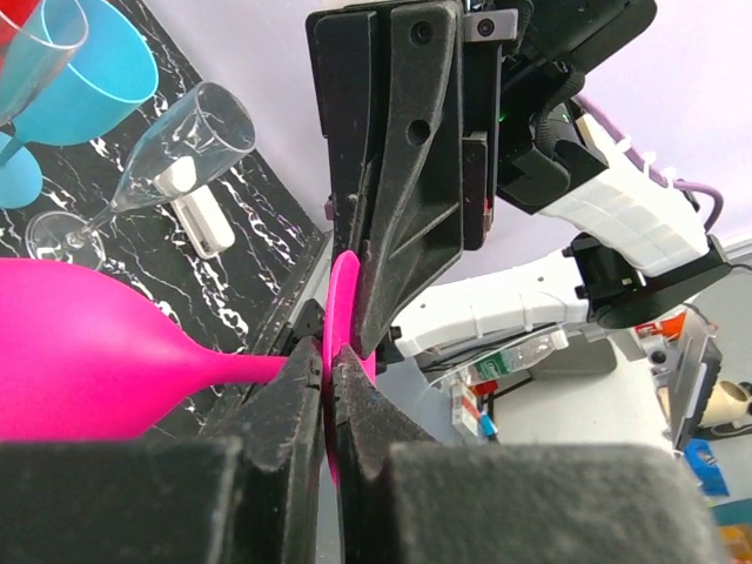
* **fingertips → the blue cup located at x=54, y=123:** 12 in
